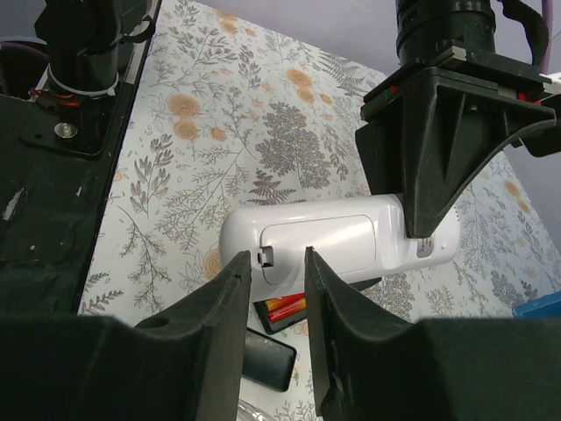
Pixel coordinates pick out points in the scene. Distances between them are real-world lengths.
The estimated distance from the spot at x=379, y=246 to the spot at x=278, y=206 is 6 centimeters.
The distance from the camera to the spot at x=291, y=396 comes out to 29 centimeters.
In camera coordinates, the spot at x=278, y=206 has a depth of 17 centimeters.
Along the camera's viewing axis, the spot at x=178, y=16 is 52 centimeters out.
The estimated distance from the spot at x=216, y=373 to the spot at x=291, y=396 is 26 centimeters.
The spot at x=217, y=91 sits 46 centimeters from the camera.
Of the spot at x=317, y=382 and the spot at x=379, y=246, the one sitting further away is the spot at x=379, y=246.
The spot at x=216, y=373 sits 7 centimeters from the camera.
